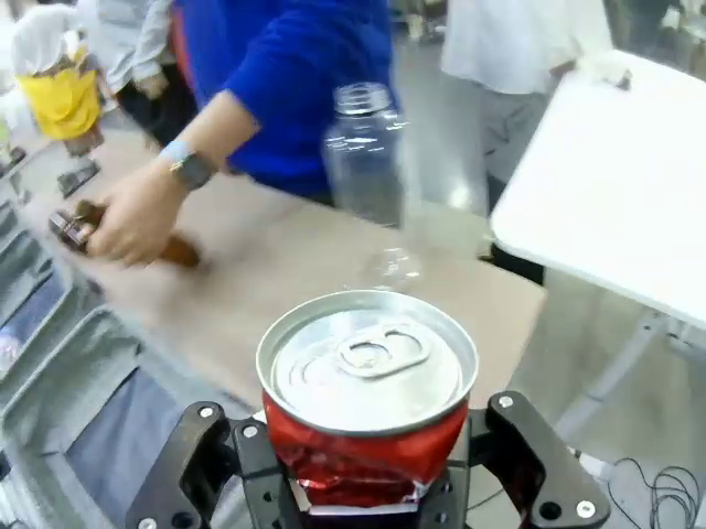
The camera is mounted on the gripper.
In terms of depth, which comes first from the camera: the surface at 261,60 or the red can at 370,375?
Answer: red can at 370,375
For this image, determine the depth of the surface at 649,362. Answer in cm. Number only.
Answer: 106.3
How far from the camera would you say the surface at 645,288 is, in cm? Number only.
Answer: 40.5
